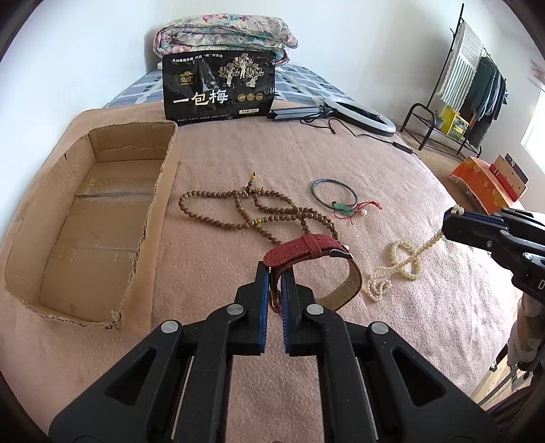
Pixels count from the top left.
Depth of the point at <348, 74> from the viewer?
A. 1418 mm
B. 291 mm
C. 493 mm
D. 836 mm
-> A. 1418 mm
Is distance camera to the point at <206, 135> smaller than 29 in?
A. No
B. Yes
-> B. Yes
